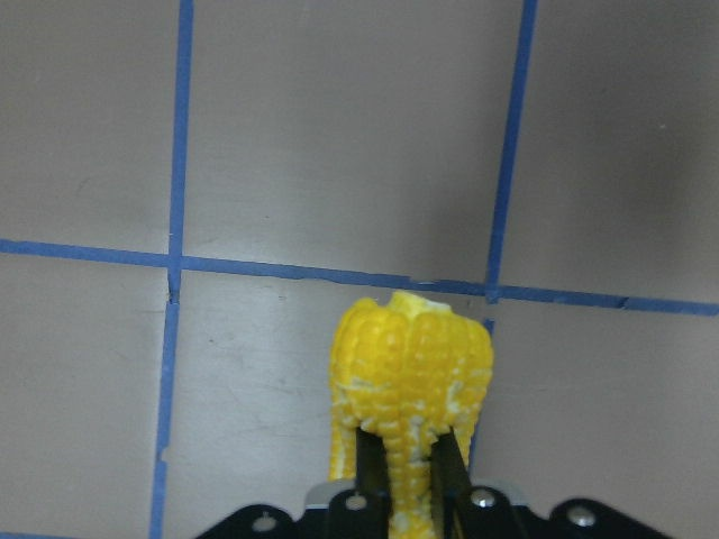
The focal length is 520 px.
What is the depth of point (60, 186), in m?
0.375
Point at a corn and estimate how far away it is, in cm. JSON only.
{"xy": [410, 362], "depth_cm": 14.1}
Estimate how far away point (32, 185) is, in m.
0.375
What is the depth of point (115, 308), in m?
0.388
